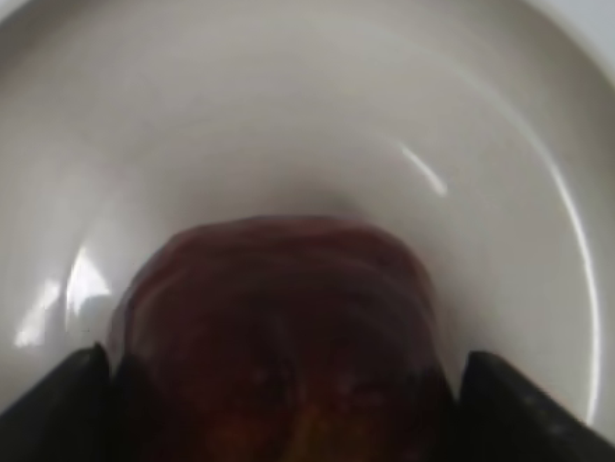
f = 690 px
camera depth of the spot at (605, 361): 0.180 m.
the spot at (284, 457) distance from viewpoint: 0.092 m.
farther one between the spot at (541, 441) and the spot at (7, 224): The spot at (7, 224).
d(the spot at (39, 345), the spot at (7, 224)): 0.030 m.
